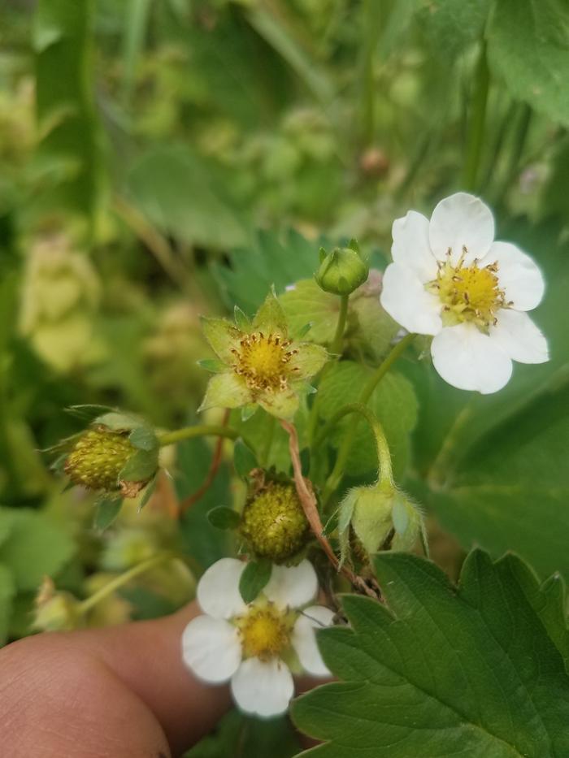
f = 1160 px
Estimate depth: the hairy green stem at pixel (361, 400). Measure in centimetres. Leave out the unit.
13.4
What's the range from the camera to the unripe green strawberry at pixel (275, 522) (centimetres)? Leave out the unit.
13.3
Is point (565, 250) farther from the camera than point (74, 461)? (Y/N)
Y.
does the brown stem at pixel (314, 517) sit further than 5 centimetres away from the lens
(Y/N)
Y.
